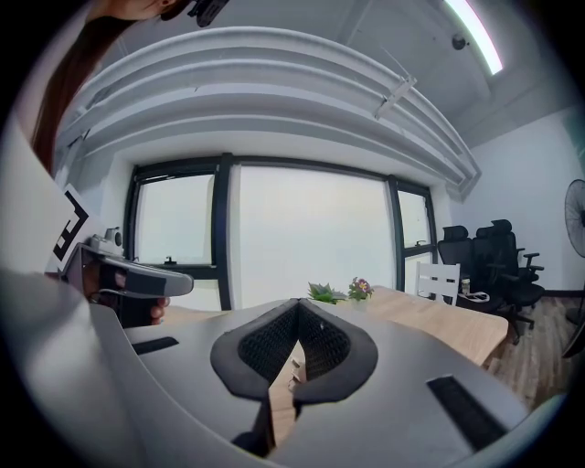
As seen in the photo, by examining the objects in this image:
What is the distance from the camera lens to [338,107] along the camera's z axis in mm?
776

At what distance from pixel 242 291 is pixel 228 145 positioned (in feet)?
3.599

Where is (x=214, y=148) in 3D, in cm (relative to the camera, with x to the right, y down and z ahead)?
(-62.1, -63.1, 84.6)

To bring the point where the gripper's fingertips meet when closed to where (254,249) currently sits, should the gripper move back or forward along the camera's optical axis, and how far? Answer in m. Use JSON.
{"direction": "forward", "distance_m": 0.919}

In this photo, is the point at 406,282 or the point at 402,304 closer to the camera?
the point at 402,304

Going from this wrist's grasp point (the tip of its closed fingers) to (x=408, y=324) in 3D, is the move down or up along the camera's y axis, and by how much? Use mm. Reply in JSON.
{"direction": "down", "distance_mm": 292}

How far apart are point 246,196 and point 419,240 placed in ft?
6.837

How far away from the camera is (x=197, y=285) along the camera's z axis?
2.787 ft

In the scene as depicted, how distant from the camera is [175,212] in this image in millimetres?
876

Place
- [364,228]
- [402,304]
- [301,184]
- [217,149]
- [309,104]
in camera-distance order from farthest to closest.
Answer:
[364,228]
[301,184]
[217,149]
[309,104]
[402,304]

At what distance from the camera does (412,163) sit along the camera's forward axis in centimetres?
112.5

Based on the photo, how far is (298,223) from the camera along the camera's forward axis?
112.4cm

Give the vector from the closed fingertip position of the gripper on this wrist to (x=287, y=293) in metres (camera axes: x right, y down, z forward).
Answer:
(-0.073, 0.441, 0.949)

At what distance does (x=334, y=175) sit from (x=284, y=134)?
634 millimetres

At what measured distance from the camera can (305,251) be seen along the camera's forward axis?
1.120m

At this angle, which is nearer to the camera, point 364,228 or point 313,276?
point 313,276

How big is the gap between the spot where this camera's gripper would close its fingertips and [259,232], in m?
0.984

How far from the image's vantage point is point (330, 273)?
115.6 centimetres

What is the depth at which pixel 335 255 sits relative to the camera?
1182mm

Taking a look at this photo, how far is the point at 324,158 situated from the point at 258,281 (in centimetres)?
117.1

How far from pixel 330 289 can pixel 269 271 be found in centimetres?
62.4

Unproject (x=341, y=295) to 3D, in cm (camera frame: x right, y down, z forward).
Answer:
(16.8, 24.0, 48.6)

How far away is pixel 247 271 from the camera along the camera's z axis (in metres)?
0.998

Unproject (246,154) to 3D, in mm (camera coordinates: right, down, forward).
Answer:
(-410, -633, 984)

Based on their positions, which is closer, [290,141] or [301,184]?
[290,141]

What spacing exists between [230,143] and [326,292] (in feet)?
3.589

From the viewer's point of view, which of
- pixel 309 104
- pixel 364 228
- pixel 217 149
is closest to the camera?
pixel 309 104
